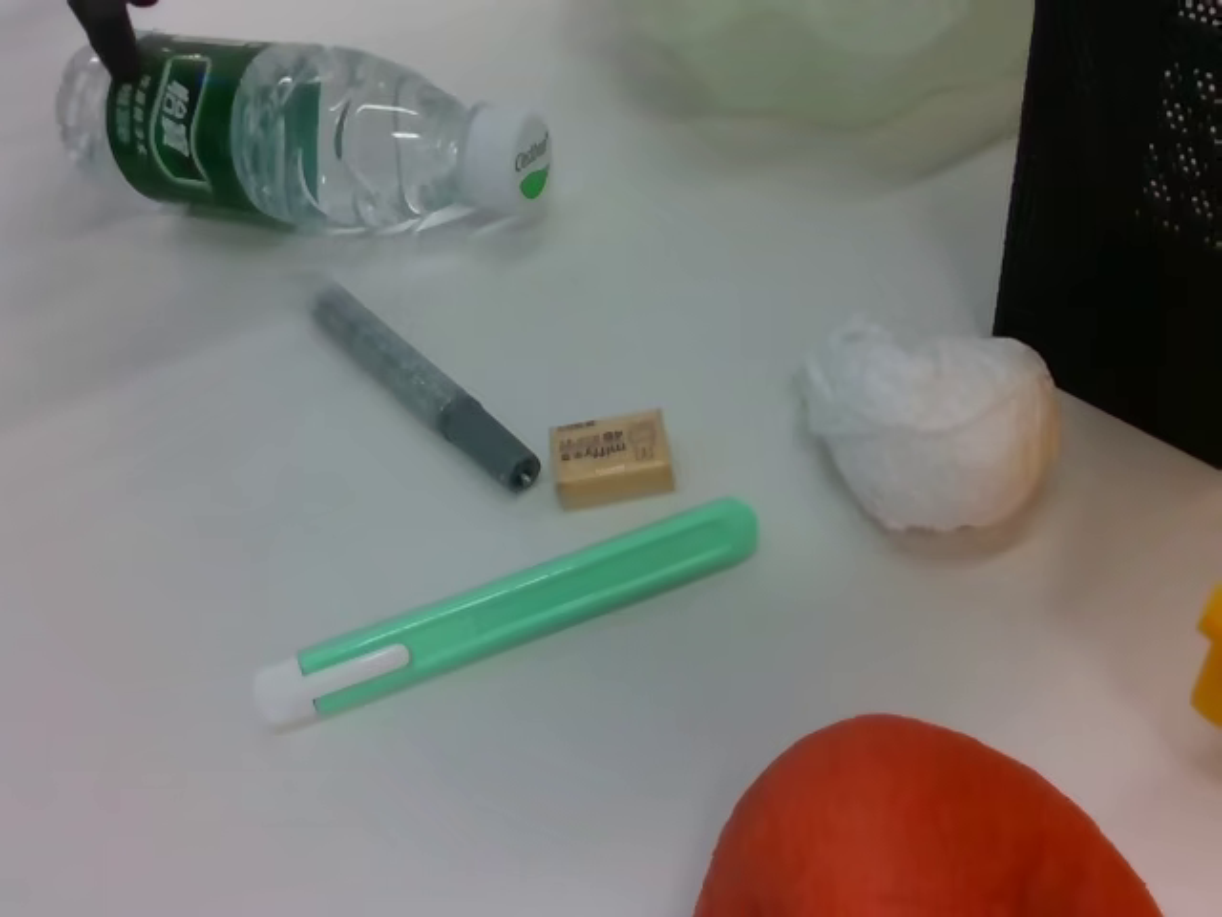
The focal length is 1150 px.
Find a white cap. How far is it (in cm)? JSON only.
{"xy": [506, 151], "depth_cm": 36.5}
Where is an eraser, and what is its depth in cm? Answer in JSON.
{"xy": [608, 459], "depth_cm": 30.7}
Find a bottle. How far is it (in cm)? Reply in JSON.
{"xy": [319, 138], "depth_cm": 37.8}
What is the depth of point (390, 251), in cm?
40.3
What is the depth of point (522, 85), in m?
0.47
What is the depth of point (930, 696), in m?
0.26
